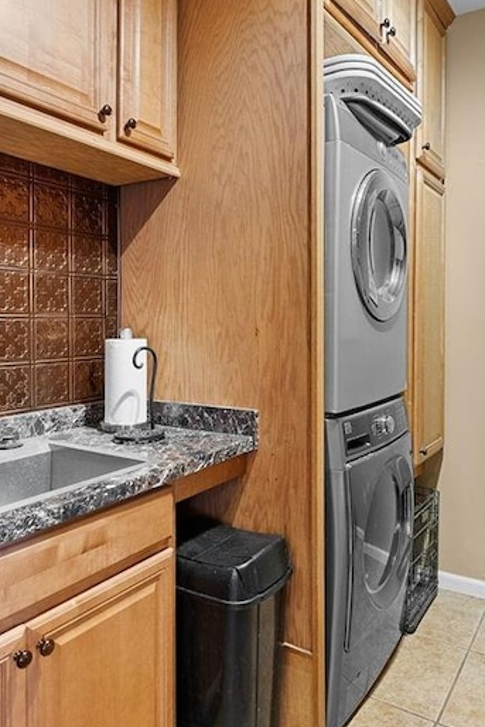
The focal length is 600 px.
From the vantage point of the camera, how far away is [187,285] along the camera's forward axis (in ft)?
6.33

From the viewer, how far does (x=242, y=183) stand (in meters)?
1.78

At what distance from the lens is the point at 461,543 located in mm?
2873

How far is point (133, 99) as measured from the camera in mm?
1737

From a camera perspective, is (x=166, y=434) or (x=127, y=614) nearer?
(x=127, y=614)

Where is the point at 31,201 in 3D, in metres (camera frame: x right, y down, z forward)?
(-0.66, -0.52, 1.86)

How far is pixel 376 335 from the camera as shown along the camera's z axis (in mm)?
1948

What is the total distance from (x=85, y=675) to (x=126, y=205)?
145 cm

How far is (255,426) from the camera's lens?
1.81m

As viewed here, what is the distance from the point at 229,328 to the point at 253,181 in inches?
17.8

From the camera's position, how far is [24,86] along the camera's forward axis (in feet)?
4.72

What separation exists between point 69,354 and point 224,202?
0.72 m

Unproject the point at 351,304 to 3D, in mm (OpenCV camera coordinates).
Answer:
(329, -183, 1777)

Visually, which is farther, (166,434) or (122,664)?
(166,434)

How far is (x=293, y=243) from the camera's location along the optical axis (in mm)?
1688

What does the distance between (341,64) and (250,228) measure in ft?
1.79

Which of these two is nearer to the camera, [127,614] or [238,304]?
[127,614]

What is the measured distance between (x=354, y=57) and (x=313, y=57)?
15cm

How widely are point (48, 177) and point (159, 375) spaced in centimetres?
74

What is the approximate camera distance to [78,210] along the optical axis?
201 centimetres

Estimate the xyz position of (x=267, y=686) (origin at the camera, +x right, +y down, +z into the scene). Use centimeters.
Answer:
(7, 86, 170)
